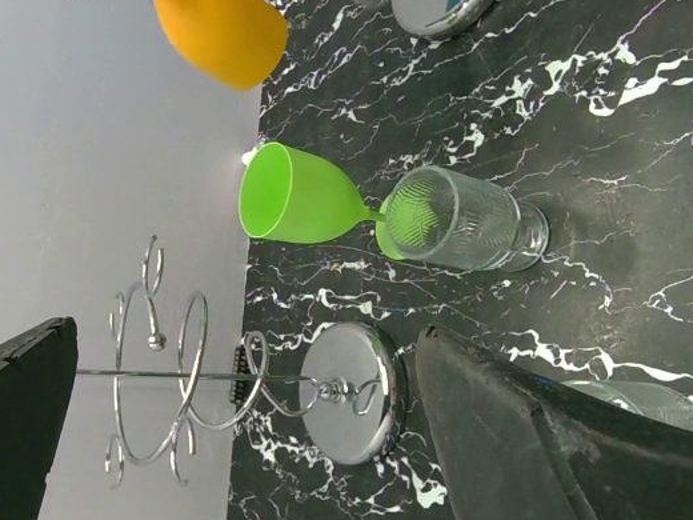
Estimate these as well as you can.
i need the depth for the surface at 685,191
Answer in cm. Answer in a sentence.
The distance between the lens and the surface at 685,191 is 40.8 cm.
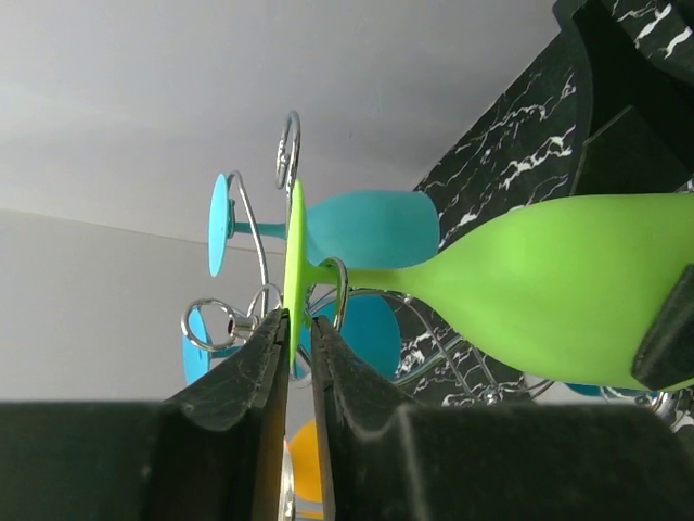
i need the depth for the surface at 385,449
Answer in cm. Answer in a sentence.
The distance between the lens and the surface at 385,449 is 4.1 cm.
